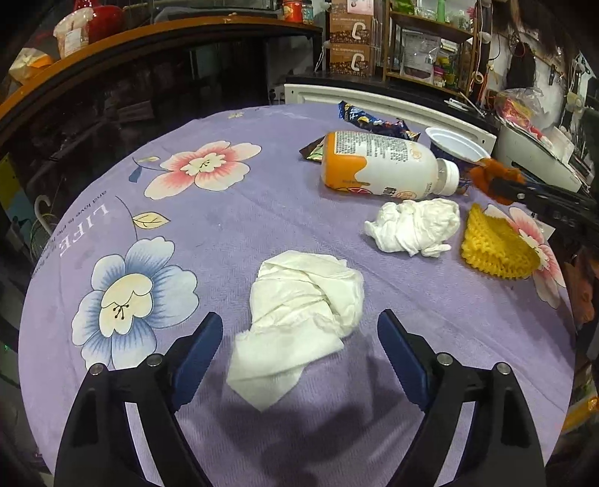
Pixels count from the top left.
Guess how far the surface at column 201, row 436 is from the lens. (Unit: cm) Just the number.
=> 9
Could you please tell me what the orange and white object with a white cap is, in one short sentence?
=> It is a plastic bottle lying on its side.
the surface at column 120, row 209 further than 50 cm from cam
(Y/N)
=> N
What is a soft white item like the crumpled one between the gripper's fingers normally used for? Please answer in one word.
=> Wiping
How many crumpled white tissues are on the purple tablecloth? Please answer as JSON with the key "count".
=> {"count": 2}
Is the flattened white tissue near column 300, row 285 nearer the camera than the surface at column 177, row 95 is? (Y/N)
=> Y
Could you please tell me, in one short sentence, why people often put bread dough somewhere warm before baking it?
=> Warmth helps the yeast make the dough rise.
